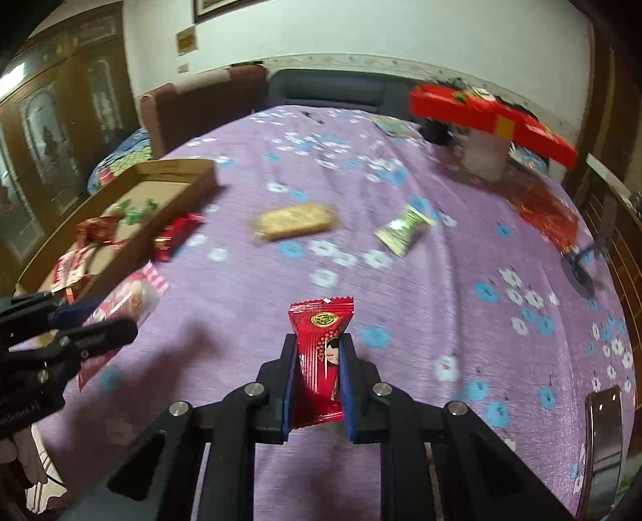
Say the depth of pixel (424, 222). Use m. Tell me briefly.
Pixel (424, 222) appears at a camera distance of 0.229 m.
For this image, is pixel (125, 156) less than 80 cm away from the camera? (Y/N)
N
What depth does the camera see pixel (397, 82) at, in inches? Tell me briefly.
The estimated depth of pixel (397, 82) from the camera is 44.4 in.
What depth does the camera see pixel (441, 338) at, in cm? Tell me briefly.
Along the camera's viewing axis, pixel (441, 338) is 16.4 cm out.
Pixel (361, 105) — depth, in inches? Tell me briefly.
Pixel (361, 105) lies at roughly 49.9 in from the camera.
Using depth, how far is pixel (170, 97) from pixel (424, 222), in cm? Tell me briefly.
The distance from pixel (170, 97) to pixel (424, 222) is 143.8 cm.
